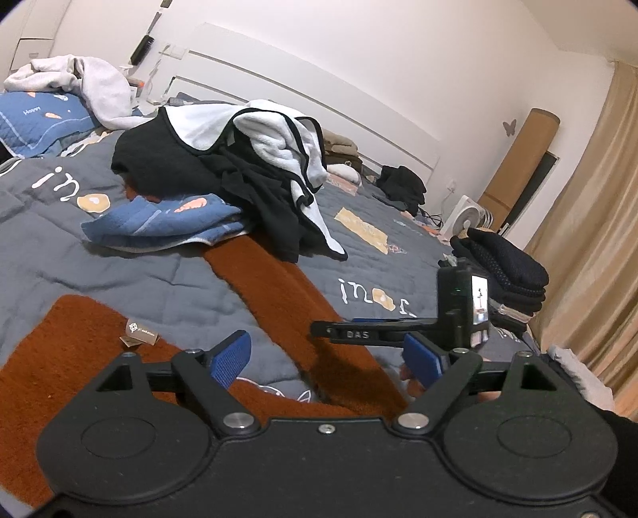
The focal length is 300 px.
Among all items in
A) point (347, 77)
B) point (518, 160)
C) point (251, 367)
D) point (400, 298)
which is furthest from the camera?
point (518, 160)

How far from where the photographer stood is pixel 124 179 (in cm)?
42.3

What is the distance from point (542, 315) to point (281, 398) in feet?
5.769

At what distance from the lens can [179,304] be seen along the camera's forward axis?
30.6 centimetres

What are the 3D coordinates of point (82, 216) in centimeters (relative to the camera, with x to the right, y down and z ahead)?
(-34.4, -6.4, 31.1)

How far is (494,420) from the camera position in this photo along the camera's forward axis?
5.1 cm

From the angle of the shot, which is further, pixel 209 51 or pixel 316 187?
pixel 209 51

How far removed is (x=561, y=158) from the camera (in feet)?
5.092

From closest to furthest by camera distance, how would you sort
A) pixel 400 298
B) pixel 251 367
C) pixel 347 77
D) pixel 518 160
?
1. pixel 251 367
2. pixel 400 298
3. pixel 347 77
4. pixel 518 160

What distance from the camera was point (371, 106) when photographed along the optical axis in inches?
63.57

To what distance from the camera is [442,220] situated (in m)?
2.165

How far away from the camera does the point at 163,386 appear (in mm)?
87

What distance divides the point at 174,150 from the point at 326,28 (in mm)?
1469

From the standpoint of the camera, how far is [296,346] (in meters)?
0.341

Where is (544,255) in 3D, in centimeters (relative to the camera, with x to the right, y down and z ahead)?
(138.5, -4.7, 152.6)

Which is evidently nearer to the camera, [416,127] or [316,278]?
[316,278]

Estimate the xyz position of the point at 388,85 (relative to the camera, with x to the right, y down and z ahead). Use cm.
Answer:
(38.5, -110.6, 159.8)

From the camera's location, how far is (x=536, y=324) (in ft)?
4.721

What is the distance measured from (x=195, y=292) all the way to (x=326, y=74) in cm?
159.7

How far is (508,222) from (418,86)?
3.804 ft

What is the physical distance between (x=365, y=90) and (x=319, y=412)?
5.883 feet

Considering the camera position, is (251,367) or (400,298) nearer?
(251,367)

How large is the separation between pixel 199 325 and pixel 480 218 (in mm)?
2078
